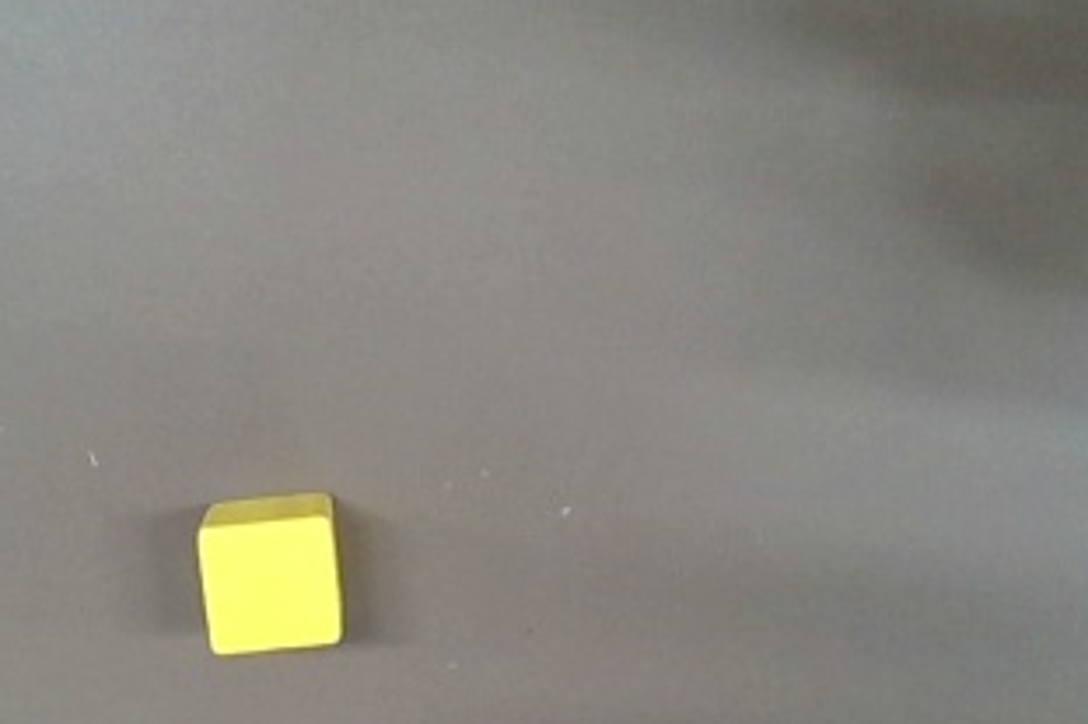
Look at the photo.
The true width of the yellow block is 5.0 cm.
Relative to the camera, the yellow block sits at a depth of 50.4 cm.
